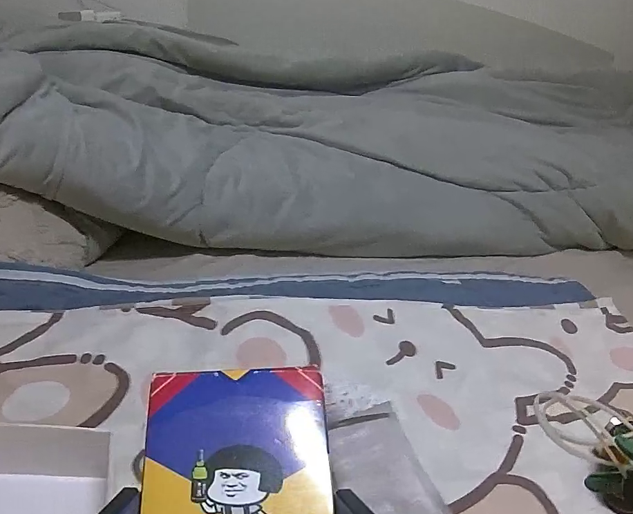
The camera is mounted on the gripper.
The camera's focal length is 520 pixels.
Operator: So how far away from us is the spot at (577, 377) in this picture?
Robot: around 53.2 centimeters
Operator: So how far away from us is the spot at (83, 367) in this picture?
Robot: around 44.6 centimeters
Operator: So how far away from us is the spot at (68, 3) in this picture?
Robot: around 97.9 centimeters
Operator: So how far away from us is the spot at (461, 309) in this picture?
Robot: around 58.6 centimeters
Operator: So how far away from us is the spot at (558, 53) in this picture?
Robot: around 124.1 centimeters
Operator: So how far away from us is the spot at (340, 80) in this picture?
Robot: around 97.6 centimeters
